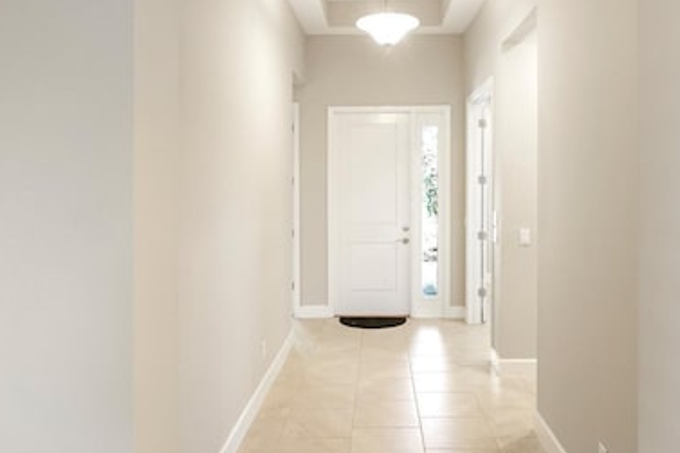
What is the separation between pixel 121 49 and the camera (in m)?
1.44

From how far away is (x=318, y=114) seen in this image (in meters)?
6.14

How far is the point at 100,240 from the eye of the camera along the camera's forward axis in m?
1.47

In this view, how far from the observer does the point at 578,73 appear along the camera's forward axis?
8.37 ft

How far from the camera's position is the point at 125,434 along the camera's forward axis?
4.92 ft

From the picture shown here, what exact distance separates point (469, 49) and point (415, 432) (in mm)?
3638

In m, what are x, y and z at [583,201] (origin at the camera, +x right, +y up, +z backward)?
(1.08, 0.11, -2.53)

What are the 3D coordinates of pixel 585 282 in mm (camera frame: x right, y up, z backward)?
(1074, -243, -2512)

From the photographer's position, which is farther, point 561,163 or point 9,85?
point 561,163

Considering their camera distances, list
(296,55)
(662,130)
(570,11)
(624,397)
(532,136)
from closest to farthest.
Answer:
(662,130)
(624,397)
(570,11)
(532,136)
(296,55)

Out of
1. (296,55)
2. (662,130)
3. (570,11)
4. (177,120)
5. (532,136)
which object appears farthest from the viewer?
(296,55)

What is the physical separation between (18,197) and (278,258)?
125 inches

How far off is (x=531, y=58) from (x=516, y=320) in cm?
193

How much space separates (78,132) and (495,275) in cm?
356

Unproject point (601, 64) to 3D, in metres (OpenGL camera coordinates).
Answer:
(1.06, 0.66, -2.28)

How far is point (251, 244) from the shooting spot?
371cm

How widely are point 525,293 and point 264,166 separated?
214 cm

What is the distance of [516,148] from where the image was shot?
423 centimetres

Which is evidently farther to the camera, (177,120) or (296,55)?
(296,55)

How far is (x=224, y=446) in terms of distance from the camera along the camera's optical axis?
301 centimetres

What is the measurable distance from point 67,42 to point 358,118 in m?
4.87

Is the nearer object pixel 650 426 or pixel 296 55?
pixel 650 426

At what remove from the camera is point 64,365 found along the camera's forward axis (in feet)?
4.93
